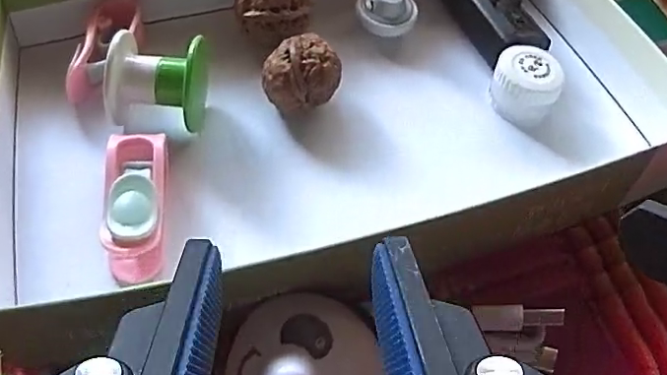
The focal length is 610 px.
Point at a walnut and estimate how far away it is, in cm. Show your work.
Location: (303, 66)
Edges: (262, 86), (339, 59)
Span in the image = sqrt((339 - 262)**2 + (86 - 59)**2) = 82 px
True span ~ 2.8 cm
Distance = focal length * true span / span in the image = 610 * 2.8 / 82 = 20.8 cm
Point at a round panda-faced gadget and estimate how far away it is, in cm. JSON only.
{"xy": [303, 372], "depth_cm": 13.4}
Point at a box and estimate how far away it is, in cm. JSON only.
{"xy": [413, 155], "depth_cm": 21.1}
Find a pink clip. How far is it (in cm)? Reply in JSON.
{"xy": [117, 13], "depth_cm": 23.7}
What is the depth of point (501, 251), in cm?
18.4
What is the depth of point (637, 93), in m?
0.218
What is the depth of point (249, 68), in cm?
23.9
